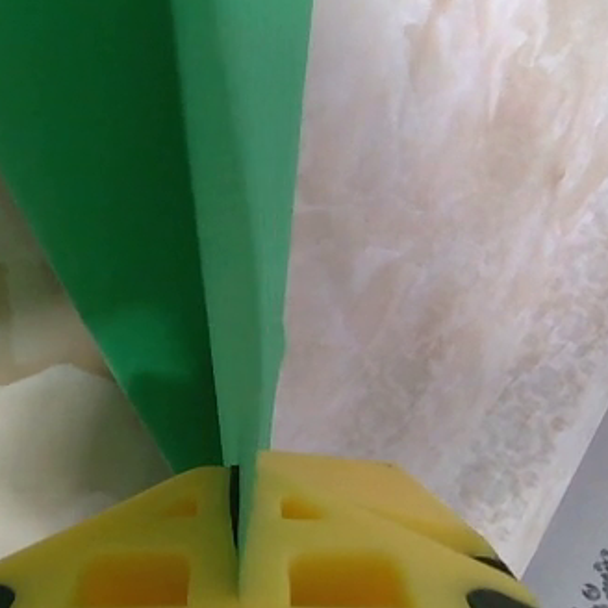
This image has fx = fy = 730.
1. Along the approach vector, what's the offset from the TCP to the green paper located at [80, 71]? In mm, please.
31 mm.
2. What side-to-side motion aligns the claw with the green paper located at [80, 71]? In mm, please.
22 mm to the left.
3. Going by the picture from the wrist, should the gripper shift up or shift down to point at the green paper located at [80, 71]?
Up.
